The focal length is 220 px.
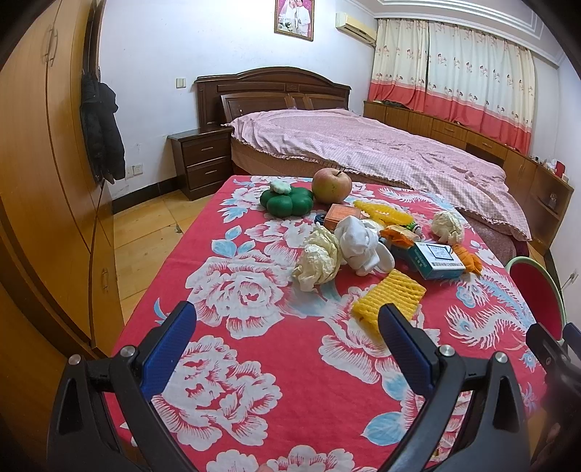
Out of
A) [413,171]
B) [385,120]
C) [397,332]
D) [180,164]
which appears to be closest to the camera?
[397,332]

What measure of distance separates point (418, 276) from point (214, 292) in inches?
10.38

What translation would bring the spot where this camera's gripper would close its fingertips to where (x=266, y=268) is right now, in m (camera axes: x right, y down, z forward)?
(-0.026, 0.001, 0.146)

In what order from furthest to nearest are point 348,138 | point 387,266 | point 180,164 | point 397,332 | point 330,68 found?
1. point 330,68
2. point 180,164
3. point 348,138
4. point 387,266
5. point 397,332

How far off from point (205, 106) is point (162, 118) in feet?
1.296

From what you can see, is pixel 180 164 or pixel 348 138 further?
pixel 180 164

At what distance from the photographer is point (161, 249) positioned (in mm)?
1175

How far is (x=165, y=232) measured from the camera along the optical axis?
4.268ft

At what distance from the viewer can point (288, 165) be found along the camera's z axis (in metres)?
1.215

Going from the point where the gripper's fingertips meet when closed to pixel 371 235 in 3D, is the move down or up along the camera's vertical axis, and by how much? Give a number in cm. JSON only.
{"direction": "up", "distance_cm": 4.1}

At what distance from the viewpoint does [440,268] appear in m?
0.228

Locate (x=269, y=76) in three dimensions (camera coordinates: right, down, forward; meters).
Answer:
(-0.183, -1.623, 1.780)

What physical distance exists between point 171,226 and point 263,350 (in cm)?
140.5

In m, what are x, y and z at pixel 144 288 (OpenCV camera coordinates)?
(-0.713, 0.241, 0.932)

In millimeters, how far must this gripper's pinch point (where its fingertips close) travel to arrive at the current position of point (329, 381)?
101

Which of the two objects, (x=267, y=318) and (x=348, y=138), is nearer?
(x=267, y=318)

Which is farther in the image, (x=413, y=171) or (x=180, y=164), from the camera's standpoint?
(x=180, y=164)

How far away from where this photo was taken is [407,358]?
0.073 m

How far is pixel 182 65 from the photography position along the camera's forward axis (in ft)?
4.134

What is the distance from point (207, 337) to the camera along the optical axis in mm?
197

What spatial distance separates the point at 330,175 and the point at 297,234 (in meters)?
0.133

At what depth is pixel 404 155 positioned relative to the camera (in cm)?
108.5

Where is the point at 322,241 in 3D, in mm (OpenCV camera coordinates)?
(40, 1, 253)

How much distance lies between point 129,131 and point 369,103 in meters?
3.257

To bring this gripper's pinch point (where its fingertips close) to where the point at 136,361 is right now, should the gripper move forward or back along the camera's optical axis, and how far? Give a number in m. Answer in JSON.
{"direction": "back", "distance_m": 0.072}

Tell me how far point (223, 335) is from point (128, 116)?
1903 millimetres

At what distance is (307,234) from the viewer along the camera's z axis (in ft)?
1.107
